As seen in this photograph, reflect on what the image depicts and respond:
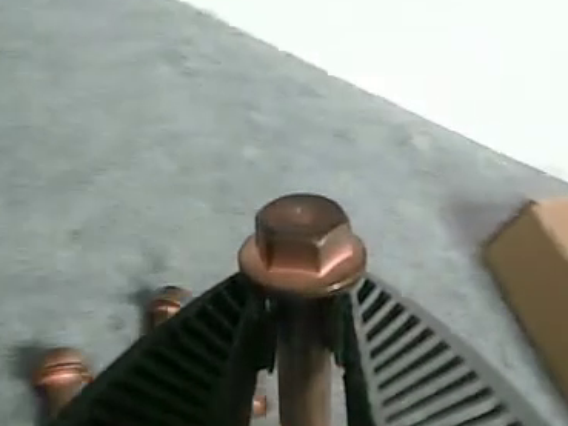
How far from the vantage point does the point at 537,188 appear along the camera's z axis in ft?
1.697

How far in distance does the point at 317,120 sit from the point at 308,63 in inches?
2.30

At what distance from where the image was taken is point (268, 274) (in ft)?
0.393

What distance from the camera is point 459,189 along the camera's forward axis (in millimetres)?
461

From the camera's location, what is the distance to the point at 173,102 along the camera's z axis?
379 mm

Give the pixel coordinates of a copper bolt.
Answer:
[304,266]

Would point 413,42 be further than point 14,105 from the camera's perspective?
Yes

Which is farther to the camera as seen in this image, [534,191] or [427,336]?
[534,191]

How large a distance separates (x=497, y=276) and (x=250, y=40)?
0.218 m

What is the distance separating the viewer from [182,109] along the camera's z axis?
378 mm

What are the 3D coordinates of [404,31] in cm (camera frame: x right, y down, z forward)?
(8.1, -12.2, 45.7)

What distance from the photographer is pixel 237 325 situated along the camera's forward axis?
0.114 meters

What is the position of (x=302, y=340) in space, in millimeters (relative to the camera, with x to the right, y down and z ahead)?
(3, 23, 125)

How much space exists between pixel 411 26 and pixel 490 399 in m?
0.398

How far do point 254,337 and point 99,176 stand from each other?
22.4 cm

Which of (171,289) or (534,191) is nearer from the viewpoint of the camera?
(171,289)

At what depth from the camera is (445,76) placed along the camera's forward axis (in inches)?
18.95

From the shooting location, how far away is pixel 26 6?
0.371 metres
